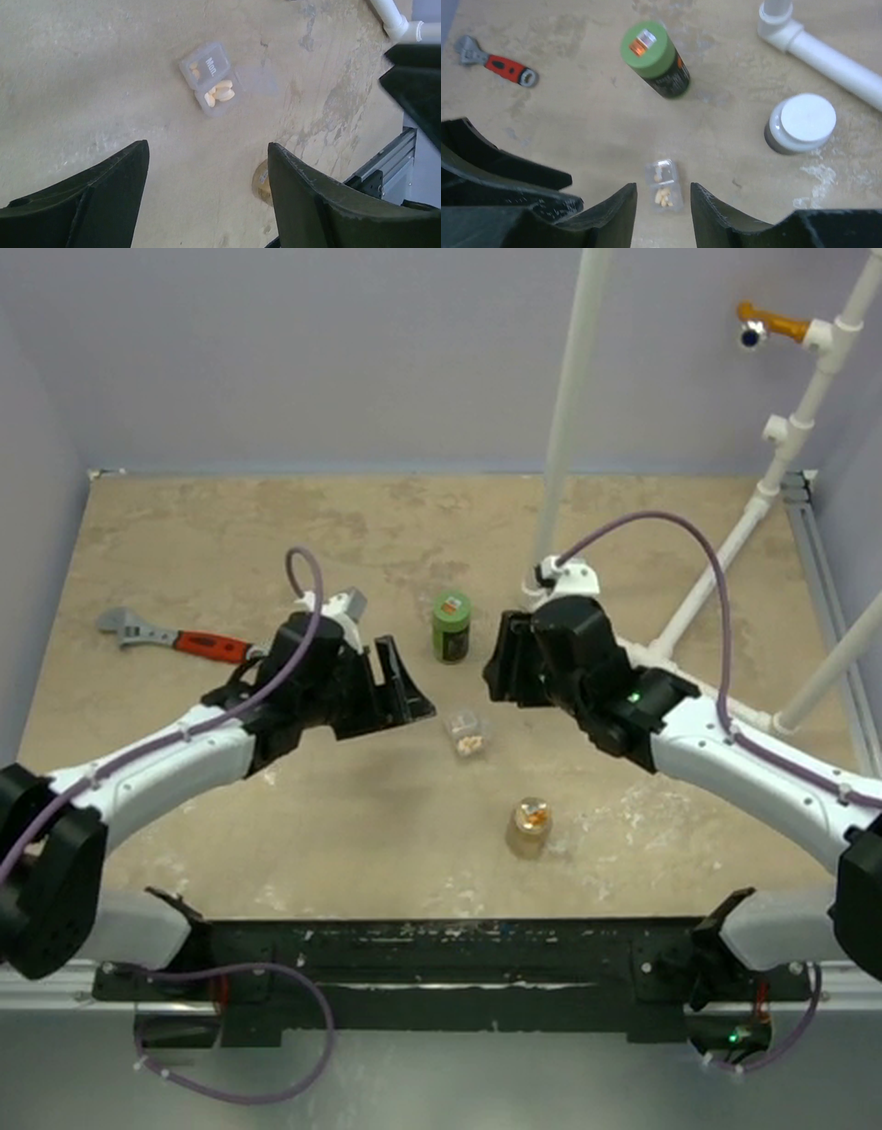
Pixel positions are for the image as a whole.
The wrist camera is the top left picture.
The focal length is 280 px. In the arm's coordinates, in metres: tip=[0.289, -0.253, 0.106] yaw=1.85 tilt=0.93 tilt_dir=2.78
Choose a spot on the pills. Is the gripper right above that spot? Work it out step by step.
Pills: at (220, 94)
Going straight down, the gripper lands at: (136, 117)
Offset right in the image ≈ 0.073 m
Offset up in the image ≈ 0.015 m
Image right, in the arm's axes = (cos(yaw), sin(yaw)) = (cos(1.85), sin(1.85)) = (-0.276, 0.961)
Image up, in the arm's axes = (-sin(yaw), cos(yaw)) = (-0.961, -0.276)
Move = offset right × image right + offset up × image up = 0.073 × (-0.276, 0.961) + 0.015 × (-0.961, -0.276) = (-0.035, 0.066) m
Target = tip + move = (0.289, -0.253) + (-0.035, 0.066) = (0.254, -0.187) m
Length of the move = √((-0.035)² + 0.066²) = 0.075 m
Lined up (within 0.02 m)? 0.075 ≥ 0.02, so no
